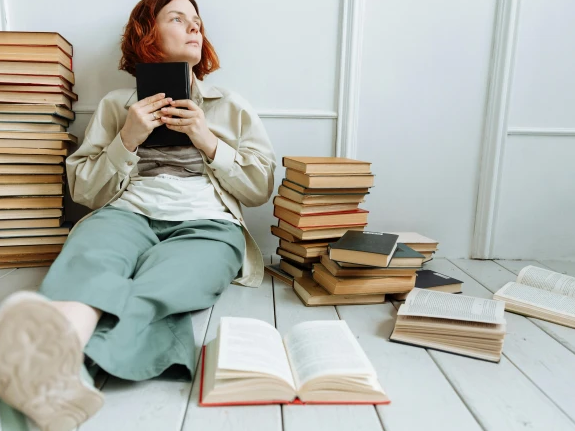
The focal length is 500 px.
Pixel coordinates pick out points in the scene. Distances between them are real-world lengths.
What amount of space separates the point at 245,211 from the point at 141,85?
2.48 feet

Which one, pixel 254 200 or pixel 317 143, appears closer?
pixel 254 200

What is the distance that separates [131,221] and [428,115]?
52.3 inches

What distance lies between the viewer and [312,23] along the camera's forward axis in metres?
2.07

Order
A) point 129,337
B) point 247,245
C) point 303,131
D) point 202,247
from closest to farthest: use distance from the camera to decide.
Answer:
point 129,337, point 202,247, point 247,245, point 303,131

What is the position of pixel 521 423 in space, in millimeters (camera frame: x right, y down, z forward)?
(437, 390, 956)

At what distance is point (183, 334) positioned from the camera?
116 cm

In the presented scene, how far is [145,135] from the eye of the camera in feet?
5.18

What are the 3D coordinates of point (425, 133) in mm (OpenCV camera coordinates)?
(586, -349, 2174)

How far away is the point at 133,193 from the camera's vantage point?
5.50 feet

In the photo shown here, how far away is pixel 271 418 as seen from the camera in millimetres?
928

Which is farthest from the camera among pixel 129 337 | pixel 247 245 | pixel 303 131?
pixel 303 131

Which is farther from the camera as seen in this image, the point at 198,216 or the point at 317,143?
the point at 317,143

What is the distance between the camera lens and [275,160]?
1925 millimetres

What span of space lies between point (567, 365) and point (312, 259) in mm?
818

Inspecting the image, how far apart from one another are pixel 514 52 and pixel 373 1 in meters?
0.62

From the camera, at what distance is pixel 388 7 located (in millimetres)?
2089

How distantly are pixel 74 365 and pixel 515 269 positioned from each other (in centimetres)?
186

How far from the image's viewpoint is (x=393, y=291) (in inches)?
62.4

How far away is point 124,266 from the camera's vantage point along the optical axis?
48.7 inches

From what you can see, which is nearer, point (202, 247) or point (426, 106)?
point (202, 247)

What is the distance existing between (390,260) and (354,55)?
95 centimetres

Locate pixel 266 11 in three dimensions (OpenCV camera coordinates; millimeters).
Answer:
(-87, -830, 2046)
